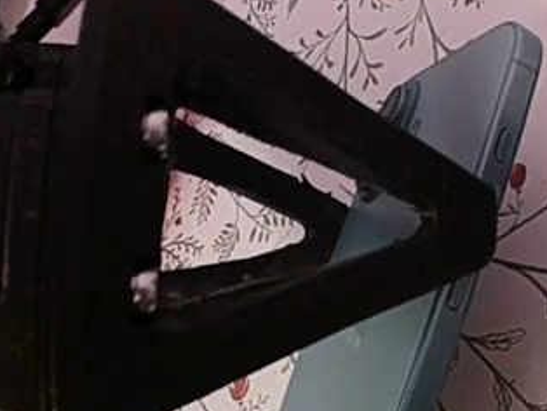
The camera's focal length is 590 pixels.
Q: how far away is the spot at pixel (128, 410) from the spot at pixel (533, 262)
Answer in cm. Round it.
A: ~11cm
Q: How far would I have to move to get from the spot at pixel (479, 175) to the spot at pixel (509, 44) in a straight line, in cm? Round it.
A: ~3cm
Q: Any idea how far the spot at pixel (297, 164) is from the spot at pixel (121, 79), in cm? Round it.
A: ~17cm
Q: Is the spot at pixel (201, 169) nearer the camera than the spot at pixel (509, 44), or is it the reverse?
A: The spot at pixel (509, 44)
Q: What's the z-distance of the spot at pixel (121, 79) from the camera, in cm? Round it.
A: ~8cm
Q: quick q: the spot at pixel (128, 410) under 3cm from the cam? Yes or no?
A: No
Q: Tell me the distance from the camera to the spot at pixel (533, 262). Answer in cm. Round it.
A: ~15cm
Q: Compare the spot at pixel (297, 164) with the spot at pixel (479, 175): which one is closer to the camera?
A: The spot at pixel (479, 175)
